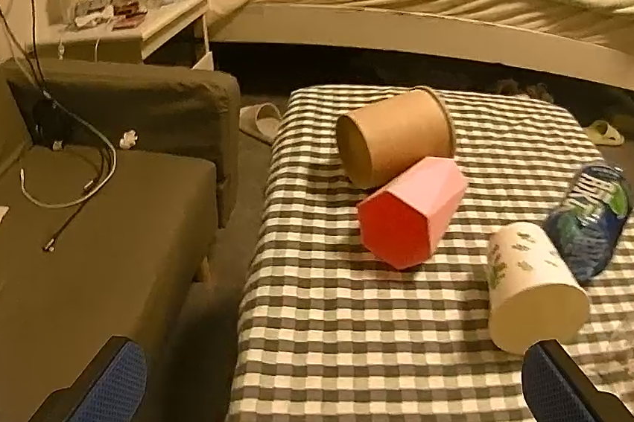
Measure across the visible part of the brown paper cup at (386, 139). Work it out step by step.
True size ≈ 11.2 cm
Endpoints: (340, 158), (449, 115)
Size in pixels = √((449 − 340)² + (158 − 115)²) = 117 px
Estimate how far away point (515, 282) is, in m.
0.278
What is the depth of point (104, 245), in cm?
64.9
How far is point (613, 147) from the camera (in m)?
1.516
